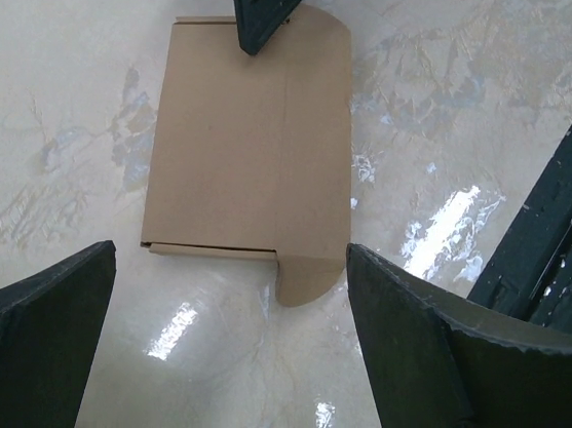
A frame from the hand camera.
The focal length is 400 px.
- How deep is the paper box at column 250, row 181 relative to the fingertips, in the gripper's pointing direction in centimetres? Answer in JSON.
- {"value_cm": 10.3}
